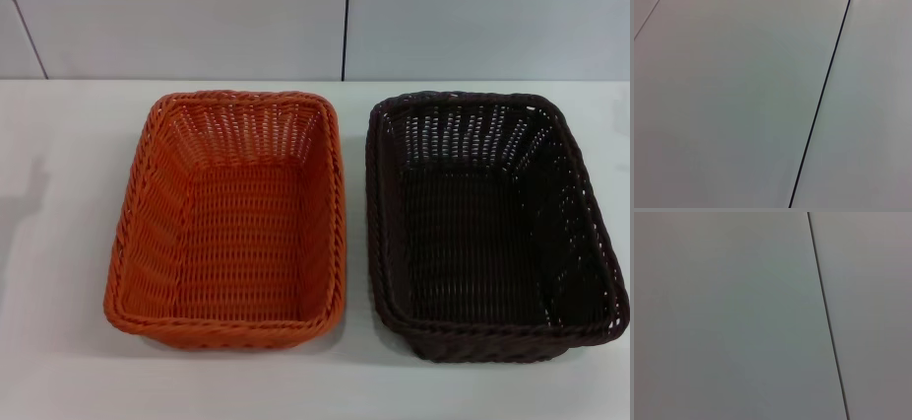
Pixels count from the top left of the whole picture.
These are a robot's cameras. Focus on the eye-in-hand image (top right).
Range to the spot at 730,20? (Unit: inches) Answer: Close to 19.1 in.
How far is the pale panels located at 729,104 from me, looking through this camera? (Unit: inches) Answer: 17.2 in or so.
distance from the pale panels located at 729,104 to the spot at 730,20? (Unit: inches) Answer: Somewhere around 6.3 in.
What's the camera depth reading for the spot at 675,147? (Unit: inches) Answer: About 15.9 in.
